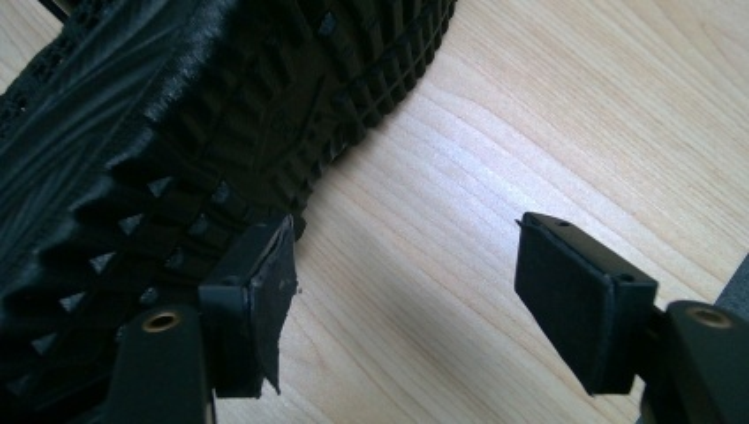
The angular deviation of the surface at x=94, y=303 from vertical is 8°.
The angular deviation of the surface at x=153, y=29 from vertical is 76°.
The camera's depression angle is 77°.
